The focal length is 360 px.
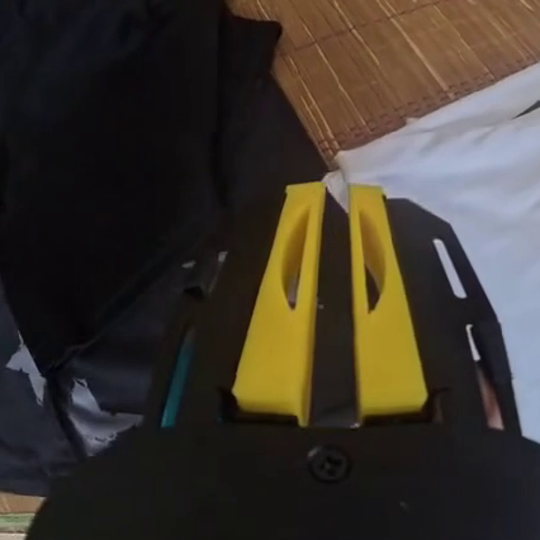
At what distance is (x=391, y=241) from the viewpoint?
92 mm

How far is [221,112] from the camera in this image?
0.858ft

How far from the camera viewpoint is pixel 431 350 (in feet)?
0.229

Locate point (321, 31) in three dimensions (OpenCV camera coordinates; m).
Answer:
(0.038, -0.205, 0.264)

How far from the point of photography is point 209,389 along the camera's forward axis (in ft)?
0.236

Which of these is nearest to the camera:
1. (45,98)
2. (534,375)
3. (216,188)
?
(534,375)

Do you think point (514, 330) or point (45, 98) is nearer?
point (514, 330)

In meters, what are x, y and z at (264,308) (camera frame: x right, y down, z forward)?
(-0.001, 0.009, 0.084)

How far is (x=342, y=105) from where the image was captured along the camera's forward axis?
250 mm

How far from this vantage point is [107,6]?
26.7 cm

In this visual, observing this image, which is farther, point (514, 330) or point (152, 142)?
point (152, 142)

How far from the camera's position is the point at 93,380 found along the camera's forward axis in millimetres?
258

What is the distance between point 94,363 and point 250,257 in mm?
221

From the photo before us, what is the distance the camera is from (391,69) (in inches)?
9.69

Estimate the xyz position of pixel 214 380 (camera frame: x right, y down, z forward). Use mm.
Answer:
(-12, 23, 73)

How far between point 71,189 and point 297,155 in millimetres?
189

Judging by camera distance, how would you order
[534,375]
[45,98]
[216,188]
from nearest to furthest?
[534,375] < [216,188] < [45,98]

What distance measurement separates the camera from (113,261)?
26.4 cm

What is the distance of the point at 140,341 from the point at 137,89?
20.2 cm

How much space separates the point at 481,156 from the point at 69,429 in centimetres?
36.4

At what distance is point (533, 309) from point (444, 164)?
11.3 cm

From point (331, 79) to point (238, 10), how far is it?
0.420ft
